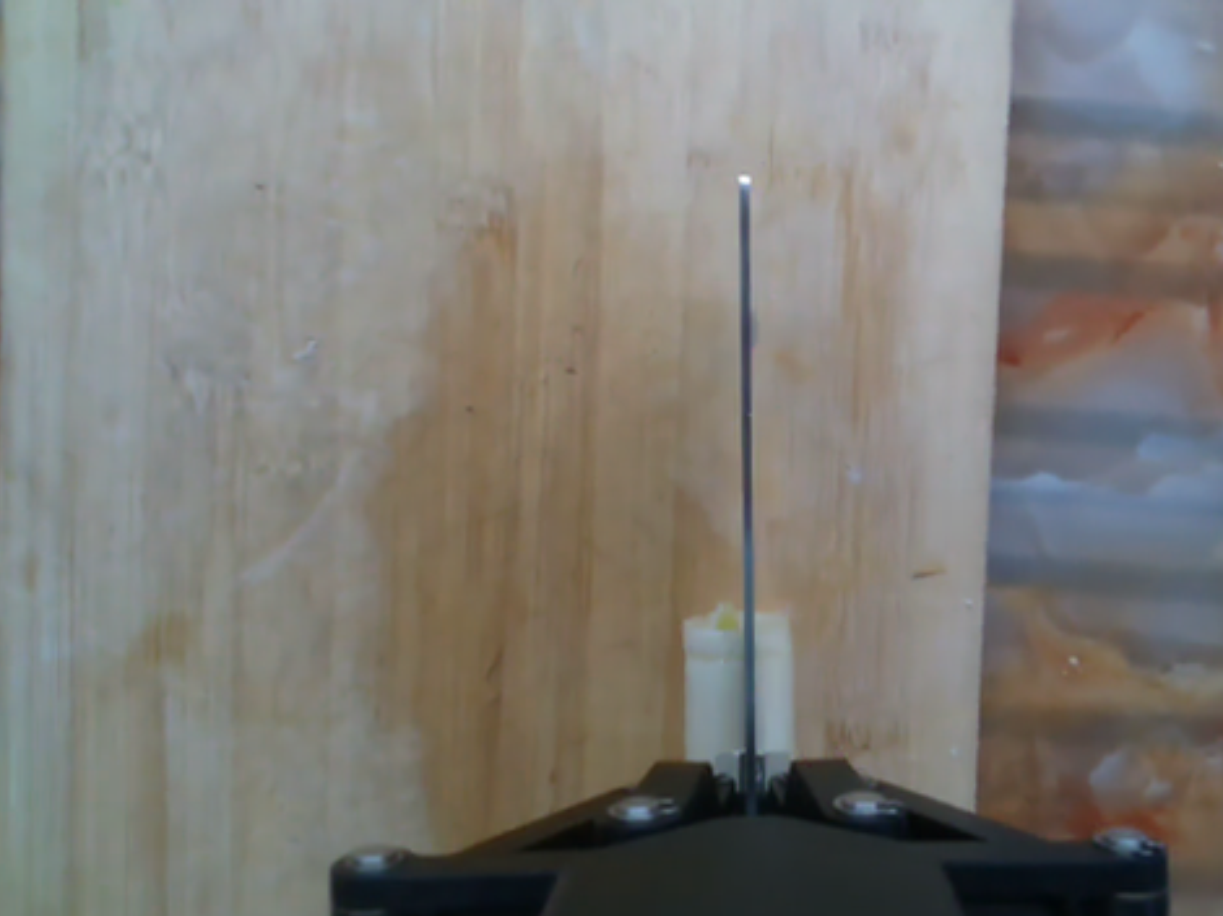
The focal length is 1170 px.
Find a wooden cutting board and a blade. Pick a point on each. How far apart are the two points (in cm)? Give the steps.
Wooden cutting board: pixel (368, 534), depth ≈ 28.7 cm
Blade: pixel (745, 183), depth ≈ 28.4 cm
Difference in the image plane ≈ 12.5 cm
Depth difference = 28.7 − 28.4 = 0.3 cm
Total distance = √(difference in the image plane² + depth difference²) = √(12.5² + 0.3²) = 12.5 cm
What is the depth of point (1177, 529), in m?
0.314
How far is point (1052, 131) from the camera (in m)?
0.306
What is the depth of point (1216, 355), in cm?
31.2
